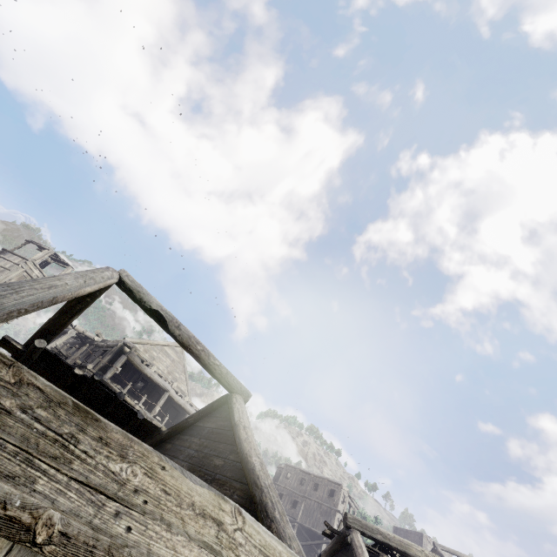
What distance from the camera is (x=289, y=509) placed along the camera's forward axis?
36.9 m

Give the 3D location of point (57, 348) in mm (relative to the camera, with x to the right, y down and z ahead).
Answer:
(-14378, 4548, 18078)

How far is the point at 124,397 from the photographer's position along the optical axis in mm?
8414

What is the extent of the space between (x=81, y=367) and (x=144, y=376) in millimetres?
16328

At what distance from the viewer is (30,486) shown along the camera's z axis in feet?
6.33

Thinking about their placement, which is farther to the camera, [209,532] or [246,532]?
[246,532]

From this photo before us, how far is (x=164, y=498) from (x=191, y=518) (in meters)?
0.34

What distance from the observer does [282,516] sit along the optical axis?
3.93 meters

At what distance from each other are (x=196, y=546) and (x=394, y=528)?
2420 inches

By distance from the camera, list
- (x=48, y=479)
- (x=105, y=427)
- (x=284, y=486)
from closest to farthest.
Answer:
(x=48, y=479) → (x=105, y=427) → (x=284, y=486)

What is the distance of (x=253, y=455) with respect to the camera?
5.25m

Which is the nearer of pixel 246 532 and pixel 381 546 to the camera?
pixel 246 532

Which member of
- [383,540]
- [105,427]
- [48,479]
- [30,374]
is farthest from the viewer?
[383,540]

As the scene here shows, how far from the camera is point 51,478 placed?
2.03 meters

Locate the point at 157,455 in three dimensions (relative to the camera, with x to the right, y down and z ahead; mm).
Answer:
(-1101, 1606, 2525)

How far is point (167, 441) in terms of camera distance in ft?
27.5

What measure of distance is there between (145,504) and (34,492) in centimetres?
83

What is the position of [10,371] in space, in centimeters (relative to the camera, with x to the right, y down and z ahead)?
(-203, 70, 211)

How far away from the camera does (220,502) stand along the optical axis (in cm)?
276

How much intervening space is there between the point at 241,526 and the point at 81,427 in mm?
1860

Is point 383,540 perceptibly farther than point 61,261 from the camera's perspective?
No

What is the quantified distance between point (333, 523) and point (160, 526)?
140 feet

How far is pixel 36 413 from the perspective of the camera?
2117 mm
